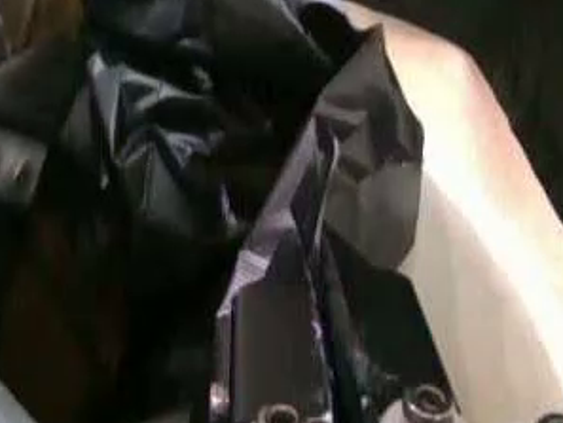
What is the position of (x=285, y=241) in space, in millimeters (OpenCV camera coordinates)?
(0, 5, 130)

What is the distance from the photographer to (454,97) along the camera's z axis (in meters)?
0.406

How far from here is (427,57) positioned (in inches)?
15.97

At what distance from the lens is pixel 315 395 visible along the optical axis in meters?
0.098

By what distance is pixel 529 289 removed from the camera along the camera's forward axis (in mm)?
426

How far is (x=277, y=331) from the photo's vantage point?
4.28 inches

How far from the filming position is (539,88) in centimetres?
34.1

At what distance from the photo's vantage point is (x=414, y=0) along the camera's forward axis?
38.5cm

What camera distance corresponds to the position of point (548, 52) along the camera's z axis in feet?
1.091

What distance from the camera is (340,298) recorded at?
0.115 metres
